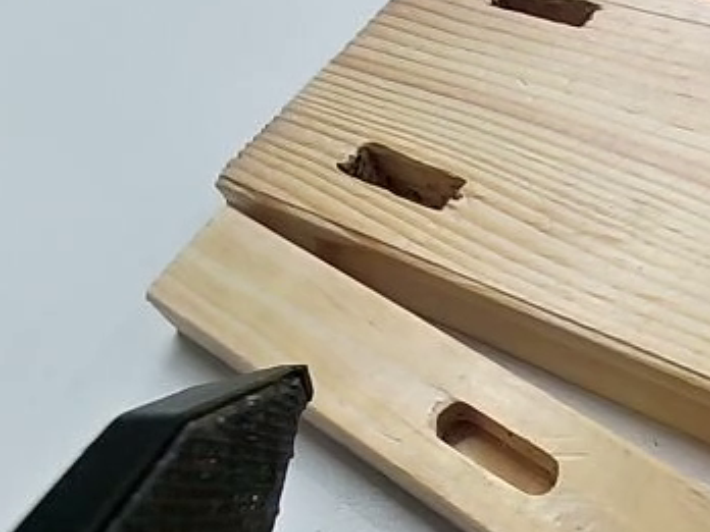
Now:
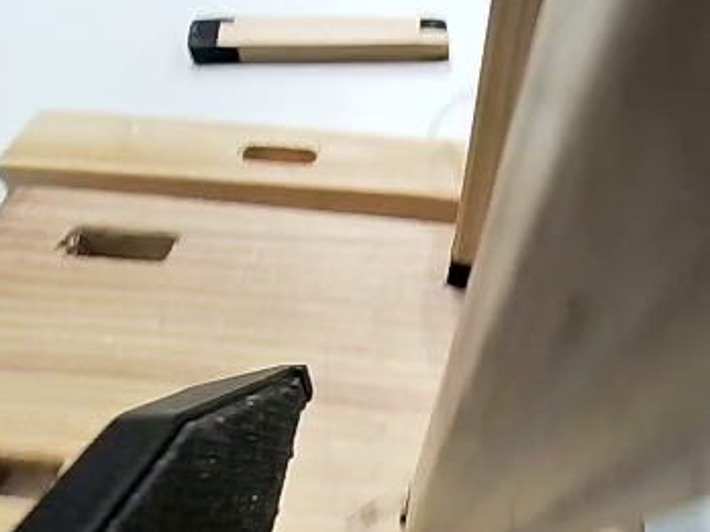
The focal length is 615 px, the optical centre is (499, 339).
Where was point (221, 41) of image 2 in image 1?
out of view
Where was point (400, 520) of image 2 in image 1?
out of view
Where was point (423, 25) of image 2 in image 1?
out of view
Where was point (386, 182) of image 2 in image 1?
out of view
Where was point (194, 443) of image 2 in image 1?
on the gripper
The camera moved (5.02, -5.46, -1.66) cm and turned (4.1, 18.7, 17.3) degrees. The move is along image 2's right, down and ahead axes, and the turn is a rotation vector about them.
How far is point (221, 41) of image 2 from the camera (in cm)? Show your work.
Match in image 1: out of view, so can't triangulate
Estimated depth ≈ 30.6 cm
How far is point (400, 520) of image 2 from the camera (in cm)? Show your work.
Match in image 1: out of view, so can't triangulate
Estimated depth ≈ 17.5 cm
